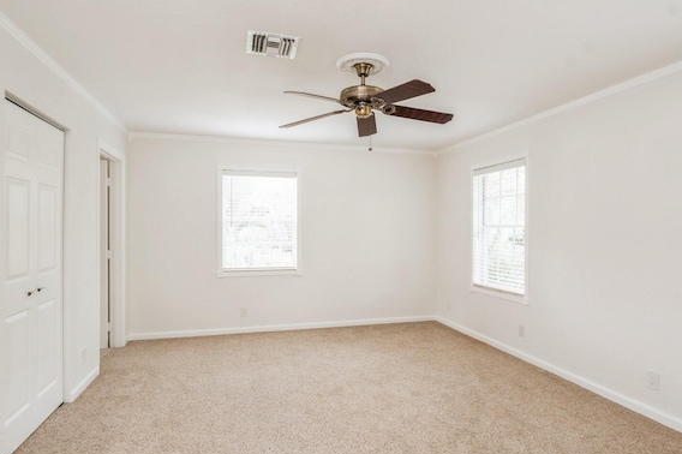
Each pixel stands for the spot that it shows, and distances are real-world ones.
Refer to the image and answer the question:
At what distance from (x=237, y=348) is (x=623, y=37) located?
14.5ft

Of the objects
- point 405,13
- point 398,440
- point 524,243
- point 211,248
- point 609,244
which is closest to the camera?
point 405,13

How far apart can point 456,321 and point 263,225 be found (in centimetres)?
289

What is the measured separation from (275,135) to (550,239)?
330 centimetres

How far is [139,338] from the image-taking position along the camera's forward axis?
5.14 m

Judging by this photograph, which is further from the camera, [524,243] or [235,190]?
[235,190]

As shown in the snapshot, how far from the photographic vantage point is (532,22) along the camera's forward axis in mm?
2319

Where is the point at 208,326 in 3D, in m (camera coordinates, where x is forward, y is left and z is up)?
(5.34, 1.67, -1.26)

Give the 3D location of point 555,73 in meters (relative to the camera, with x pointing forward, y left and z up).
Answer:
(3.05, -1.57, 1.12)

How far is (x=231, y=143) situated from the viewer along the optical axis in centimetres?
541

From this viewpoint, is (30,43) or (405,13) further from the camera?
(30,43)

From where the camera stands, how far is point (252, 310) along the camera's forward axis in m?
5.47

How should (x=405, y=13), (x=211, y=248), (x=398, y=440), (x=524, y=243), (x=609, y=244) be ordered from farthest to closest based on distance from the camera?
(x=211, y=248) > (x=524, y=243) > (x=609, y=244) > (x=398, y=440) > (x=405, y=13)

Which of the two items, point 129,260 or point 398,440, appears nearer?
point 398,440

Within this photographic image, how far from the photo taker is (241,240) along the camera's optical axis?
5471mm

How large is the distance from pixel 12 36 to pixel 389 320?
4.96 meters

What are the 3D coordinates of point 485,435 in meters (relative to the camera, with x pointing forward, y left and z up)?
(2.71, -0.96, -1.38)

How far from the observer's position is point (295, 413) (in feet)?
10.1

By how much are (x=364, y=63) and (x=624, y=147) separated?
2.17 m

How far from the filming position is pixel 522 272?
436 cm

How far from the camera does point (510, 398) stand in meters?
3.31

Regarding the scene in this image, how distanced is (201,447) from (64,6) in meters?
2.62

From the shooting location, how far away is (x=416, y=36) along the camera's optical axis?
2.50 metres
